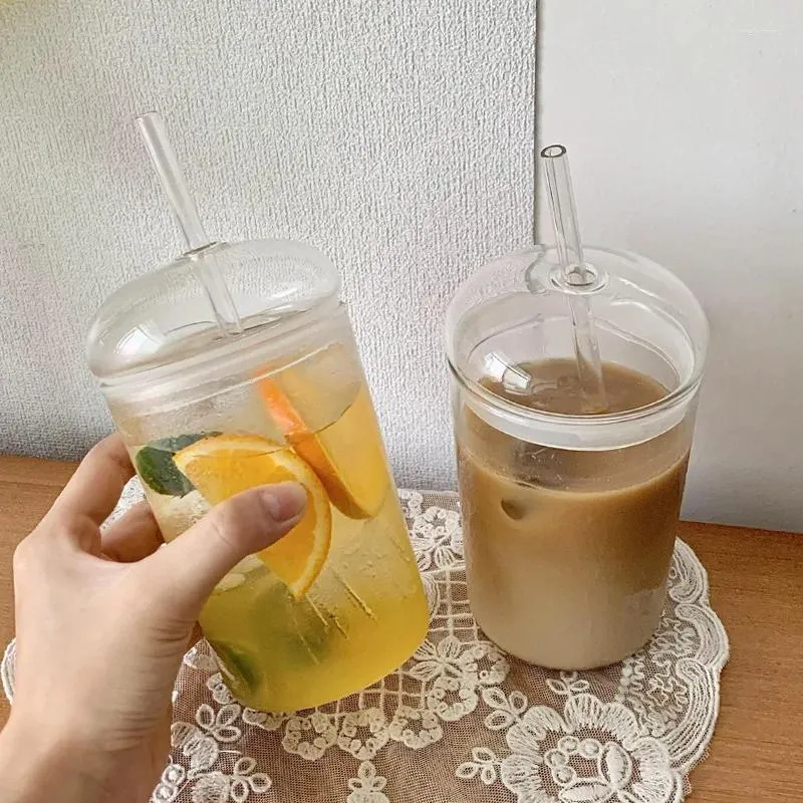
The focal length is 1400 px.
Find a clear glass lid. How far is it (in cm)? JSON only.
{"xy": [544, 330], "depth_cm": 52.4}
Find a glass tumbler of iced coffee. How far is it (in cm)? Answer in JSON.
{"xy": [573, 452], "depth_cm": 46.1}
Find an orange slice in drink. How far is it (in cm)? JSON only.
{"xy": [257, 469], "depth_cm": 44.6}
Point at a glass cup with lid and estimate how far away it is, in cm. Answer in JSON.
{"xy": [256, 422], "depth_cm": 44.6}
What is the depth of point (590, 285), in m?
0.477
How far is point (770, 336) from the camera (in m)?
0.527
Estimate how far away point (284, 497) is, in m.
0.432
